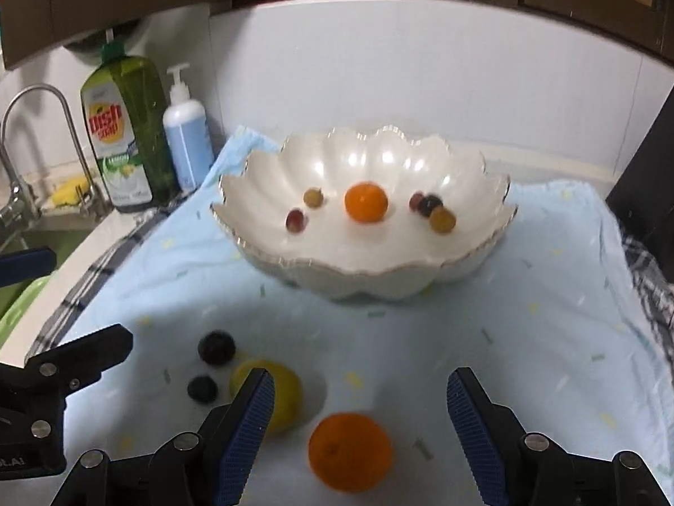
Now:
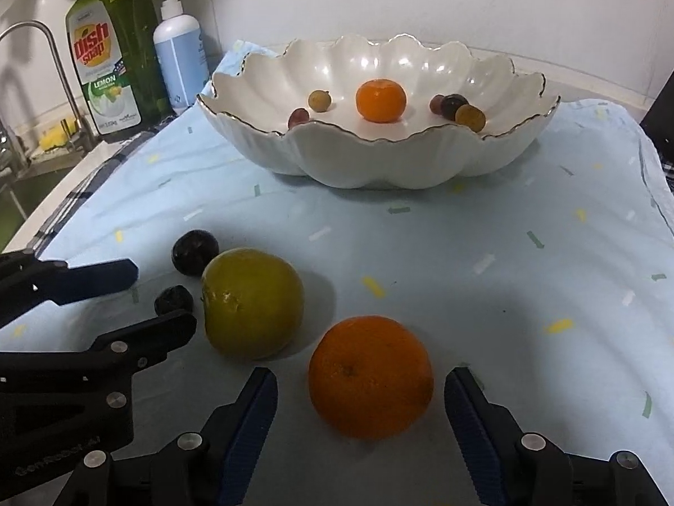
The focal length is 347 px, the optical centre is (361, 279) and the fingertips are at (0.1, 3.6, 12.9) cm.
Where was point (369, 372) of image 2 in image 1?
[349, 451]
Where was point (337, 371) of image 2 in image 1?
[327, 450]
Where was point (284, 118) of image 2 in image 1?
[282, 217]
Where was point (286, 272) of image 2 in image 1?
[289, 374]
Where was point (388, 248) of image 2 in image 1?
[367, 349]
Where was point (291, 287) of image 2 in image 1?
[293, 387]
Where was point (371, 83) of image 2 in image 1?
[358, 187]
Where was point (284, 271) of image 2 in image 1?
[287, 373]
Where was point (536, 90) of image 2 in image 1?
[500, 195]
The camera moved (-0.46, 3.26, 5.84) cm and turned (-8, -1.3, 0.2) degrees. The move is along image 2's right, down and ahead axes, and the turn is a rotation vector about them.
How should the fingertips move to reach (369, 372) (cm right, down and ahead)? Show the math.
Match in image 1: (349, 451)
Lens distortion: too large to triangulate
Estimated depth ≈ 11.0 cm
Right of the camera = (x − centre x) × depth / focal length = (369 − 361) × 11.0 / 347 = 0.3 cm
Down from the camera = (y − centre y) × depth / focal length = (372 − 279) × 11.0 / 347 = 2.9 cm
From the fingertips = (right, down, depth) − fingertips = (0.3, 2.9, 11.0) − (0.1, 3.6, 12.9) = (0.2, -0.7, -1.9) cm
Is that point where the fingertips would close? maybe
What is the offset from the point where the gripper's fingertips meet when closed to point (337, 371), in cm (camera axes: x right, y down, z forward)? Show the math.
Match in image 1: (327, 450)
Lens distortion: too large to triangulate
Estimated depth ≈ 11.4 cm
Right of the camera = (x − centre x) × depth / focal length = (337 − 361) × 11.4 / 347 = -0.8 cm
Down from the camera = (y − centre y) × depth / focal length = (371 − 279) × 11.4 / 347 = 3.0 cm
From the fingertips = (right, down, depth) − fingertips = (-0.8, 3.0, 11.4) − (0.1, 3.6, 12.9) = (-0.9, -0.6, -1.5) cm
Is that point where the fingertips would close? yes
